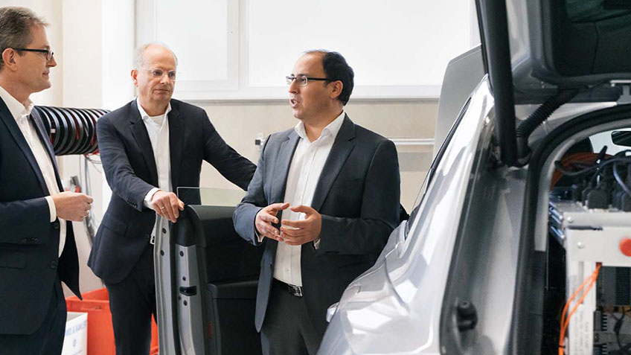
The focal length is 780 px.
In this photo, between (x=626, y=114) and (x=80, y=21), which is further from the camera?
(x=80, y=21)

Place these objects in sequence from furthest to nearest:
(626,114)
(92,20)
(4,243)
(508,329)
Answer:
(92,20) → (4,243) → (626,114) → (508,329)

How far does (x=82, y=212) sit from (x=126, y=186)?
376 mm

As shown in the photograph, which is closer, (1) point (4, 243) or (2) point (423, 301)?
(2) point (423, 301)

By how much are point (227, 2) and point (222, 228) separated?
2.89 metres

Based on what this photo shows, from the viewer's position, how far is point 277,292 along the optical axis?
2.31 m

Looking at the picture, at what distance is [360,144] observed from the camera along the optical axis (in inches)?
90.5

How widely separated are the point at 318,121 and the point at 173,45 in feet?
9.74

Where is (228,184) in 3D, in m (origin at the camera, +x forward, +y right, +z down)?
(4.97, -0.56, 0.04)

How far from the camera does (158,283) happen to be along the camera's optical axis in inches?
94.6

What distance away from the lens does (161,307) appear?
2403 millimetres

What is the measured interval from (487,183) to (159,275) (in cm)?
138

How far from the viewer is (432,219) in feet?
4.03

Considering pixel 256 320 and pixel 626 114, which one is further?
pixel 256 320

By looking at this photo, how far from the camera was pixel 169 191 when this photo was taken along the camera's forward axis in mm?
2704

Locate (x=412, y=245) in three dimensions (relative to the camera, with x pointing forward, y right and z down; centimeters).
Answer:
(128, 16, 11)

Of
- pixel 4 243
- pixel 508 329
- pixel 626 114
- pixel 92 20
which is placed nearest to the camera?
pixel 508 329

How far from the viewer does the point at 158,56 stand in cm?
275

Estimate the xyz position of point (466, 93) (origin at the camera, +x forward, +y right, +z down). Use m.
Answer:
(2.55, 0.48, -0.27)

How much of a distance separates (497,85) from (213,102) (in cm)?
397

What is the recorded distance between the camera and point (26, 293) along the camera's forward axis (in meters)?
2.12

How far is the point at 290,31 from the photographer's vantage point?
502 centimetres

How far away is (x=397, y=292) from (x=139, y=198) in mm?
1516
